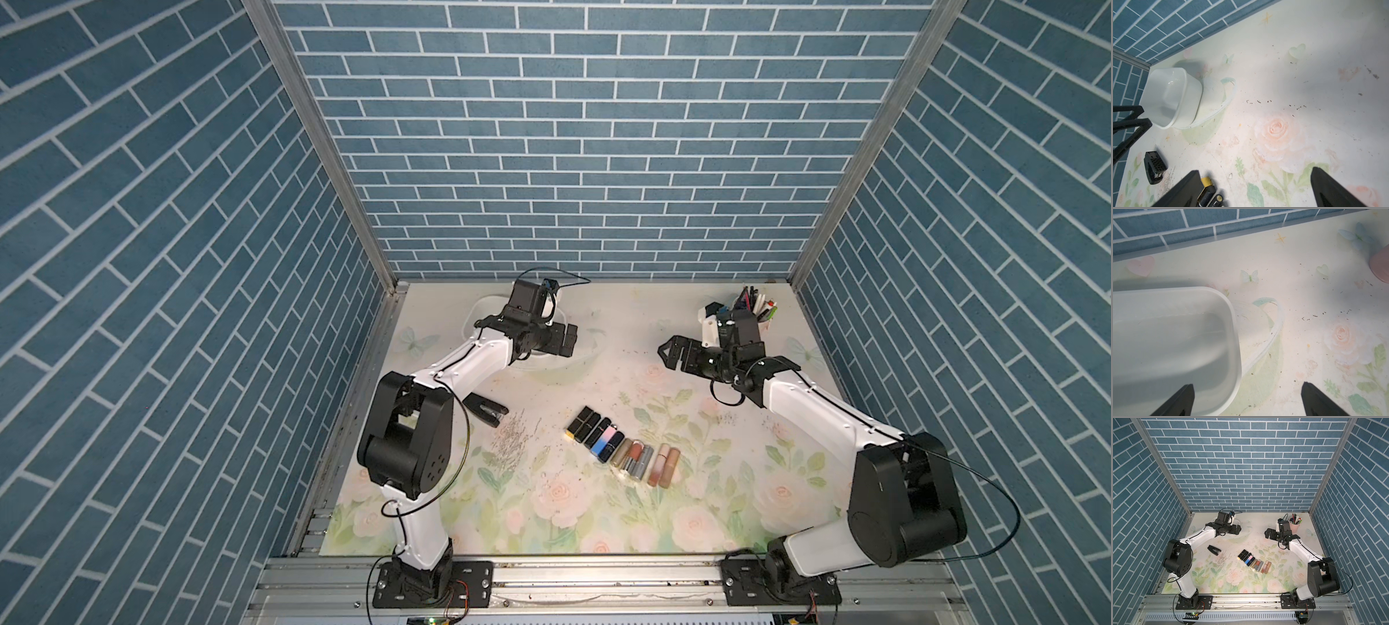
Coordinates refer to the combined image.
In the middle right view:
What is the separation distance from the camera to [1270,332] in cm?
23.7

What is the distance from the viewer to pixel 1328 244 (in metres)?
0.353

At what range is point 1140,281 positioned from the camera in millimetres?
234

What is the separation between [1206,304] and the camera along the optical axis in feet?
0.727

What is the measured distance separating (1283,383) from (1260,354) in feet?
0.206

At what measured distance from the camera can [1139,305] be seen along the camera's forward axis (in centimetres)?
19.7

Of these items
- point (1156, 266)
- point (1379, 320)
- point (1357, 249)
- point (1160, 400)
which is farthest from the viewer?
point (1357, 249)

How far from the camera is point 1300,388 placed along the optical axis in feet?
0.694

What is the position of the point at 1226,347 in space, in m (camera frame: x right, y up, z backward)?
(-0.046, -0.062, -0.213)

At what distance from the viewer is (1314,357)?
235mm

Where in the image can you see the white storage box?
[1234, 334]

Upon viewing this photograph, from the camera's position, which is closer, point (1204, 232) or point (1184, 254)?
point (1184, 254)

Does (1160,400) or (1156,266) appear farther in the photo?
(1156,266)

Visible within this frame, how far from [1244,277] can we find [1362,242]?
1.268 ft

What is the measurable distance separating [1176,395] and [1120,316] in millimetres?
234

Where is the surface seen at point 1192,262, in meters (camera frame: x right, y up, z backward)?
(-0.133, 0.107, -0.267)

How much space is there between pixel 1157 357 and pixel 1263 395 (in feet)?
0.648

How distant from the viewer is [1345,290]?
1.002ft
